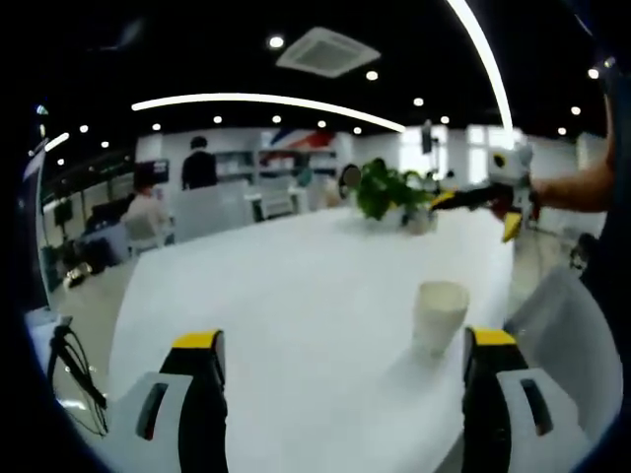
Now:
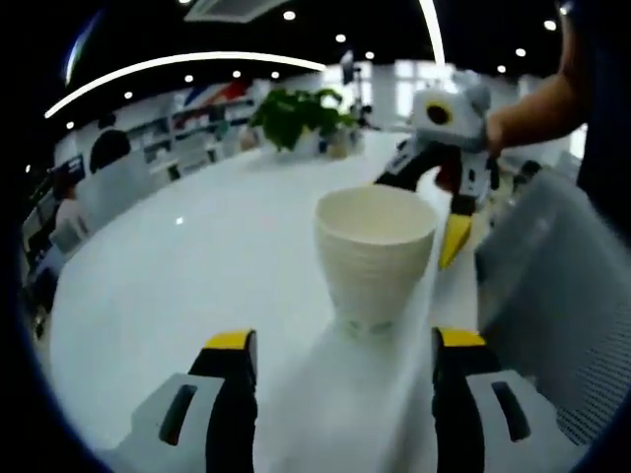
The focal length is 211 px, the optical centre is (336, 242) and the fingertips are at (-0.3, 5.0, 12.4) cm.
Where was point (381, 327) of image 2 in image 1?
[435, 354]
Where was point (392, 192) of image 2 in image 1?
[449, 284]
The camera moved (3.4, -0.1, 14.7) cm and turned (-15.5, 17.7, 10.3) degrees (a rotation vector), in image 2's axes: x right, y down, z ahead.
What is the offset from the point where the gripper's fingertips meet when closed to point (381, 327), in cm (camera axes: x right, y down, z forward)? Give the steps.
Match in image 1: (435, 354)
Lens distortion: too large to triangulate
Estimated depth ≈ 14.3 cm
Right of the camera ≈ 3.2 cm
Down from the camera ≈ 6.3 cm
From the fingertips = (right, down, depth) - fingertips = (3.2, 6.3, 14.3) - (-0.3, 5.0, 12.4) = (3.5, 1.3, 1.9) cm
Between the fingers? no
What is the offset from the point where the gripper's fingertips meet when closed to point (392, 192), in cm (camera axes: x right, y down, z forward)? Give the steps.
Match in image 1: (449, 284)
Lens distortion: too large to triangulate
Estimated depth ≈ 13.4 cm
Right of the camera ≈ 3.7 cm
Down from the camera ≈ -3.3 cm
From the fingertips = (right, down, depth) - fingertips = (3.7, -3.3, 13.4) - (-0.3, 5.0, 12.4) = (4.0, -8.3, 1.0) cm
Between the fingers? no
